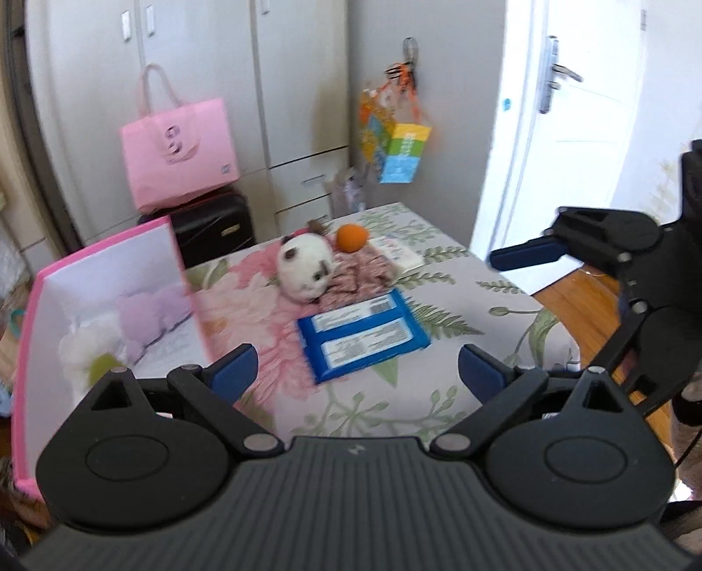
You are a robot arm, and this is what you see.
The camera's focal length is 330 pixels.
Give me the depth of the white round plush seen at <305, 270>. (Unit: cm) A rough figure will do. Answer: 37
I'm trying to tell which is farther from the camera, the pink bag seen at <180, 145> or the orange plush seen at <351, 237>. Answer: pink bag
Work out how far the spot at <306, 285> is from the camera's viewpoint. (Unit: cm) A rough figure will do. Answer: 37
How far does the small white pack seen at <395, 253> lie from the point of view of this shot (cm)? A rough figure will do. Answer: 45
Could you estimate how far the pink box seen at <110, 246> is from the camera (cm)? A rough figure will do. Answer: 32
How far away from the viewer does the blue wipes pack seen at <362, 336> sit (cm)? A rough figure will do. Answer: 34
